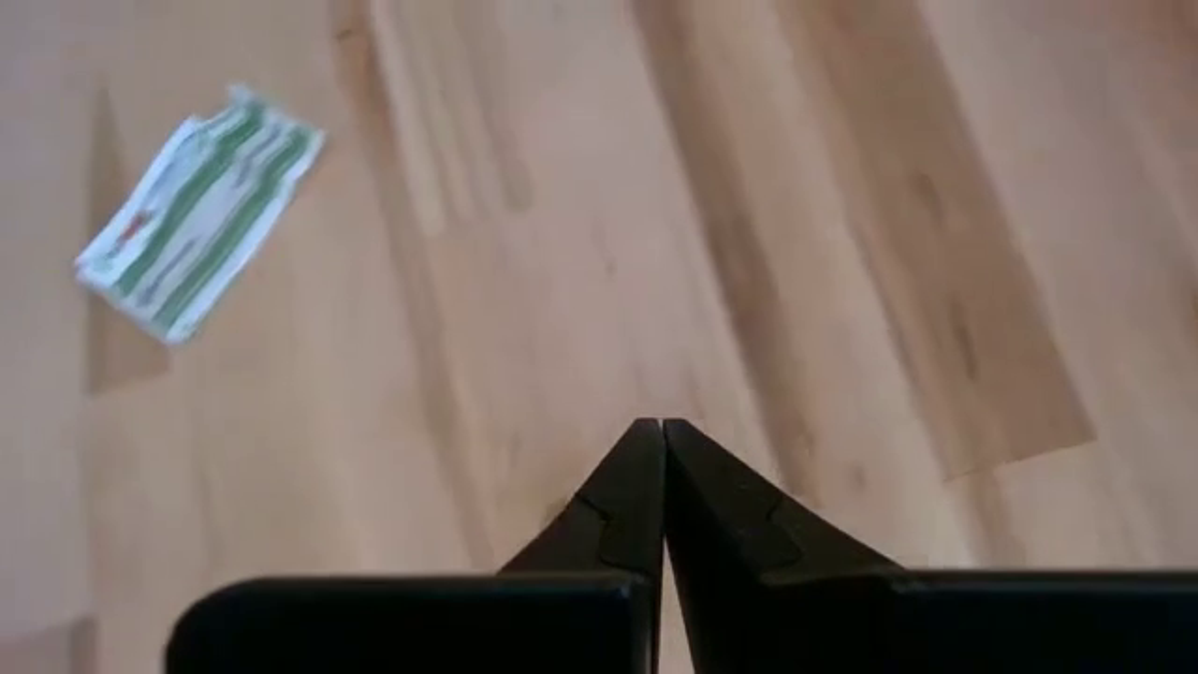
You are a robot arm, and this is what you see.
how long is the green-and-white printed packet
Answer: ~3.5 in
